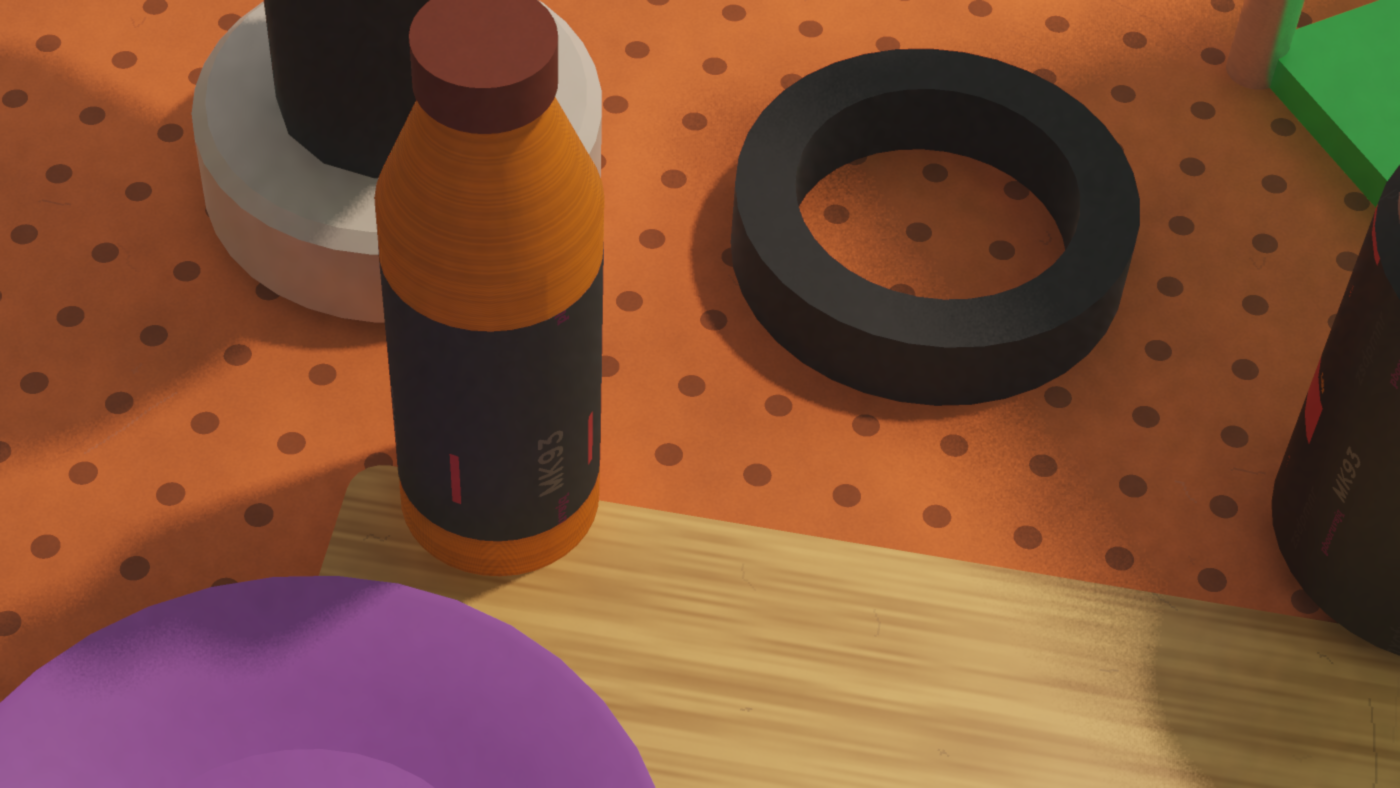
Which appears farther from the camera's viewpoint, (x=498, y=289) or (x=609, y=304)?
(x=609, y=304)

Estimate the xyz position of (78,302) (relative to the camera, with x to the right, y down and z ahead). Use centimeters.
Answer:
(-16.4, -2.4, 66.6)

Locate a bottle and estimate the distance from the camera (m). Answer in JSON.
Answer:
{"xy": [492, 294], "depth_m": 0.534}

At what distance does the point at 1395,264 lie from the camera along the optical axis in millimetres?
542

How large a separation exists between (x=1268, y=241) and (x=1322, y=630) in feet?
0.42

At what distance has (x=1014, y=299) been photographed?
64.8cm

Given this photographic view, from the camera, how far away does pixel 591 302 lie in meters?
0.56

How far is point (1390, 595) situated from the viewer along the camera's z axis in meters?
0.59

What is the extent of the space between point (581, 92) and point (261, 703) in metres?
0.19

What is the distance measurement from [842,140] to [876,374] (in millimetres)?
81

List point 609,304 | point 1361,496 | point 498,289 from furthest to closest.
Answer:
point 609,304, point 1361,496, point 498,289

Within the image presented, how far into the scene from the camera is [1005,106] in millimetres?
691

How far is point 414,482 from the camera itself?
0.60 meters

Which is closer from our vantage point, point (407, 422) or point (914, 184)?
point (407, 422)

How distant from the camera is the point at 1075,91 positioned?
2.395ft

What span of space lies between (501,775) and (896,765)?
0.09 m

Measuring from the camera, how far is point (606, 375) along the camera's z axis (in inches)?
25.91

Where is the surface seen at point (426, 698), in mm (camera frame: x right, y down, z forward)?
(-63, 70, 581)
